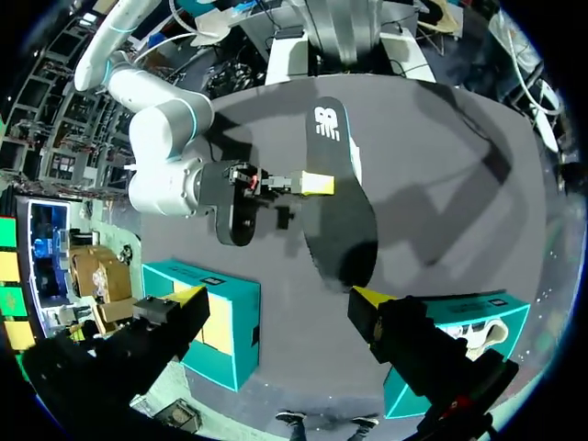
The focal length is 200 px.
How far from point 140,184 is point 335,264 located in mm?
343

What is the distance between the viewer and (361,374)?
38.7 centimetres

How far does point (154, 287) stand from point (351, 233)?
64.2 cm

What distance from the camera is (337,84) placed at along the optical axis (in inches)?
17.84

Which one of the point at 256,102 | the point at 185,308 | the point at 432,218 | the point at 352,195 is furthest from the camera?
the point at 256,102

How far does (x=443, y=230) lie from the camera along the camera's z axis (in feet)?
1.165

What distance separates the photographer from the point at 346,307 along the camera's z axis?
42.2 centimetres

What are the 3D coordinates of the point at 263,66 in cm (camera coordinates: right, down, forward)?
(-20.0, -130.9, 127.9)

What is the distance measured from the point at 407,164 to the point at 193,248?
2.190 ft

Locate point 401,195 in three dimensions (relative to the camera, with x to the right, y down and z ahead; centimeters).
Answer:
(26.7, -5.7, 39.7)

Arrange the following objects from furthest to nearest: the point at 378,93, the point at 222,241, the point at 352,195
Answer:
the point at 378,93 > the point at 222,241 > the point at 352,195

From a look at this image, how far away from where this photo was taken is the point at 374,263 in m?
0.199

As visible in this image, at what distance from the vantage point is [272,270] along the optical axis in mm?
490

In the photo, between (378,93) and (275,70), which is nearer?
(378,93)

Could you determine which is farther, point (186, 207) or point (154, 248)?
point (154, 248)

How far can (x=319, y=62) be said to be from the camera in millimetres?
790

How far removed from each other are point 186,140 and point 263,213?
276mm

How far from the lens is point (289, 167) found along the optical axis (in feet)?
1.609

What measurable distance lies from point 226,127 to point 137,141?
1.193 ft

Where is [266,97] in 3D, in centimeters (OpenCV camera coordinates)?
(-6.2, -38.3, 52.5)

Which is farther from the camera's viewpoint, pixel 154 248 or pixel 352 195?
pixel 154 248

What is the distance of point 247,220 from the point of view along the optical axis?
0.857 feet

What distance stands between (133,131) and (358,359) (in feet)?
2.388
